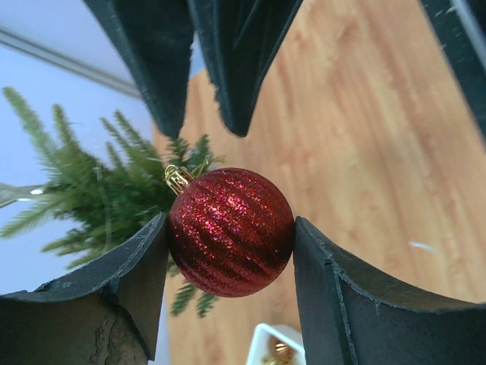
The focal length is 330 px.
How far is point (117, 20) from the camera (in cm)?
14.5
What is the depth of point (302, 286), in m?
0.125
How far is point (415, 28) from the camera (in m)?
0.504
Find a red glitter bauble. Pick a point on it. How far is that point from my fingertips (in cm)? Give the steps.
Where the fingertips would meet: at (232, 224), depth ≈ 14.9 cm
Red glitter bauble: at (230, 214), depth ≈ 12.9 cm
Forward = object depth − fingertip depth = 12.9 − 14.9 = -2.0 cm
Right of the fingertips ≈ 0.0 cm
Down from the fingertips ≈ -0.6 cm
Straight-line distance = √(forward² + right² + down²) = √((-2.0)² + 0.0² + (-0.6)²) = 2.1 cm
